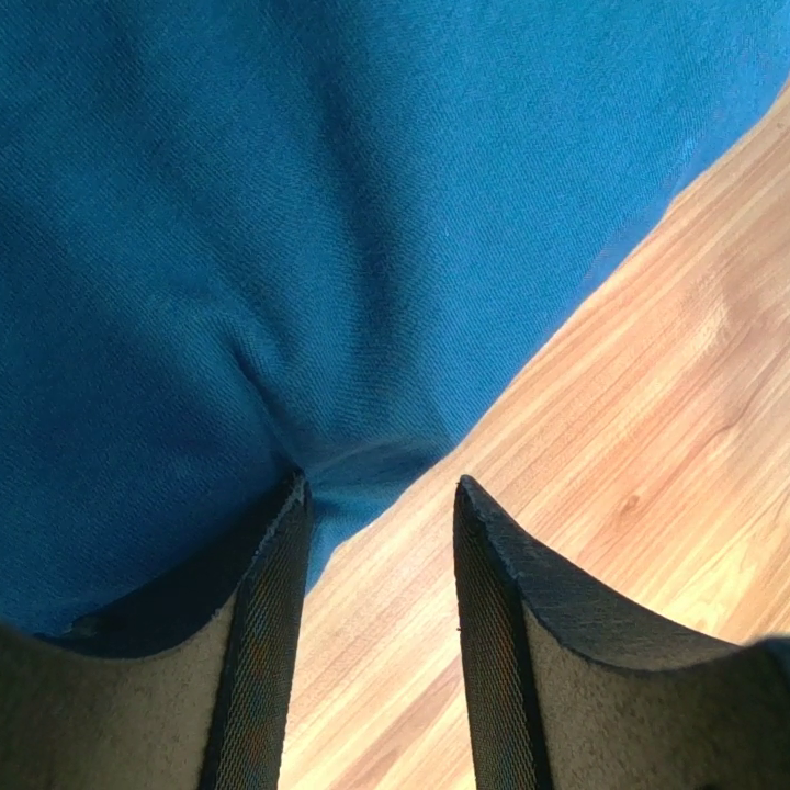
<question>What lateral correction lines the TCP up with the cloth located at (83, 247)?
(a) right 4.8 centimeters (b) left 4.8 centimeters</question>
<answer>b</answer>
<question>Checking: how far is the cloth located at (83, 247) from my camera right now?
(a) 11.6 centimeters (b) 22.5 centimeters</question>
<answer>a</answer>
